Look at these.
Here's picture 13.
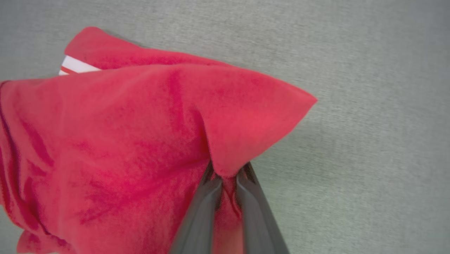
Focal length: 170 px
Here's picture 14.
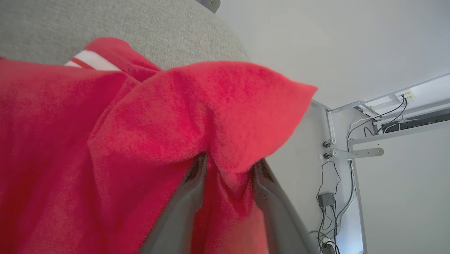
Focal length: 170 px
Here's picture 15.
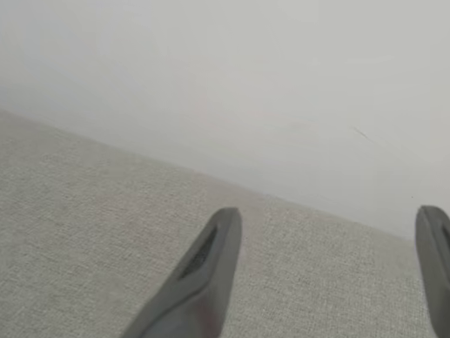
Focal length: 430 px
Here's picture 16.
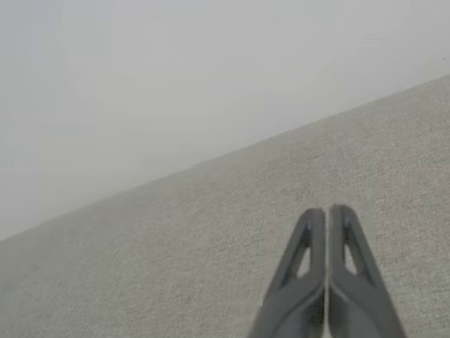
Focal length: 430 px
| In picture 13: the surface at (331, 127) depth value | 15 cm |
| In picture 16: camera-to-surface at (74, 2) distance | 64 cm |
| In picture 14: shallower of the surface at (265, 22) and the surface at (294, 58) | the surface at (265, 22) |
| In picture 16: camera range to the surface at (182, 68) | 65 cm |
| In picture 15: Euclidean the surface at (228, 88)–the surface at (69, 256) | 30 cm |
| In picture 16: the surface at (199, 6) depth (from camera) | 60 cm |
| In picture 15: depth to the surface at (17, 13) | 60 cm |
